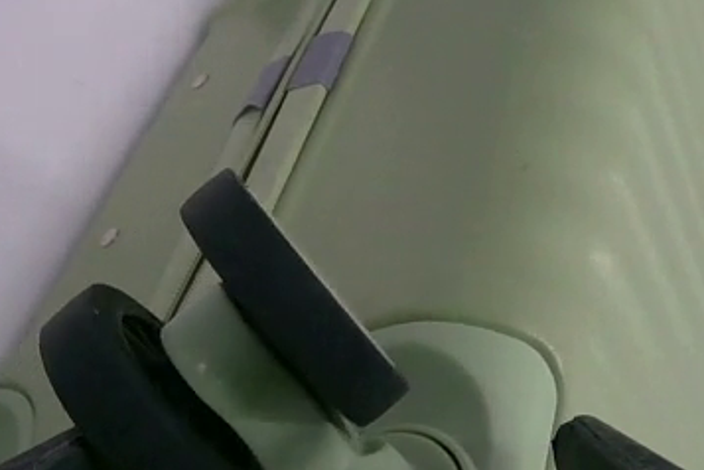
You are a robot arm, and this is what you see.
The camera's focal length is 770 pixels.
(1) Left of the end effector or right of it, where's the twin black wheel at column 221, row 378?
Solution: Easy: left.
